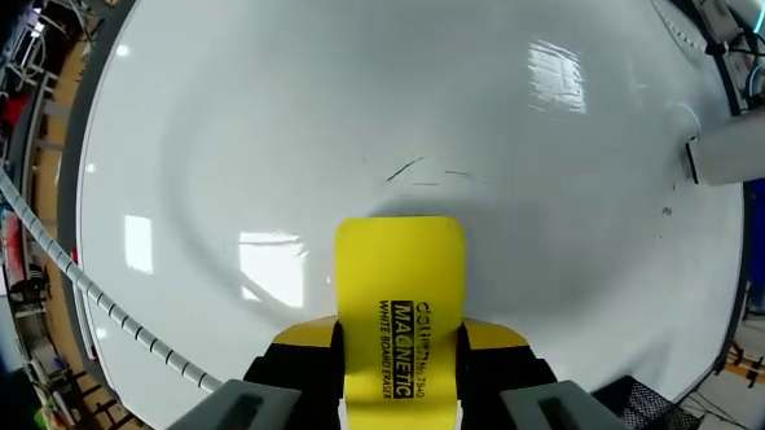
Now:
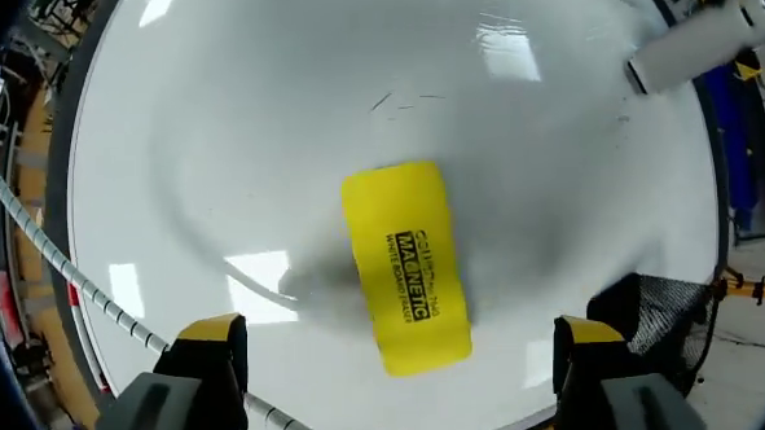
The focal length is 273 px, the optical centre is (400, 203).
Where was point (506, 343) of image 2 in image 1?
hidden
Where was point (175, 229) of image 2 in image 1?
[171, 258]
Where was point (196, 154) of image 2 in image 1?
[194, 188]
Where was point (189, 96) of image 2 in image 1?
[194, 117]
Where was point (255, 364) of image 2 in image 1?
hidden
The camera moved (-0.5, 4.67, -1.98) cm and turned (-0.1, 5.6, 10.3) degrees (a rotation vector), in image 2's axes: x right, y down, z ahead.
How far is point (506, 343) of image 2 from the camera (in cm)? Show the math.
Same point in image 1: hidden, so can't triangulate
Depth by eye ≈ 15.8 cm
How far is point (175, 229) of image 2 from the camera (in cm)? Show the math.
Same point in image 1: (171, 258)
Lens distortion: too large to triangulate
Depth by eye ≈ 13.6 cm
